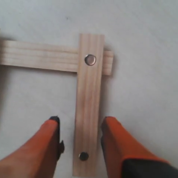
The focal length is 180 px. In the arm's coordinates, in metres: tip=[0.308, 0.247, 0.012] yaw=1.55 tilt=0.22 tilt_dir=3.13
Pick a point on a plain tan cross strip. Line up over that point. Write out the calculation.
Plain tan cross strip: at (39, 56)
Going straight down, the gripper lands at: (82, 122)
Offset right in the picture ≈ -0.032 m
Offset up in the picture ≈ 0.046 m
Picture right, in the arm's axes = (cos(yaw), sin(yaw)) = (cos(1.55), sin(1.55)) = (0.021, 1.000)
Picture up, in the arm's axes = (-sin(yaw), cos(yaw)) = (-1.000, 0.021)
Move = offset right × picture right + offset up × picture up = -0.032 × (0.021, 1.000) + 0.046 × (-1.000, 0.021) = (-0.047, -0.031) m
Target = tip + move = (0.308, 0.247) + (-0.047, -0.031) = (0.261, 0.216) m
Distance to move = √((-0.047)² + (-0.031)²) = 0.056 m
Already lined up (within 0.02 m)? 0.056 ≥ 0.02, so no
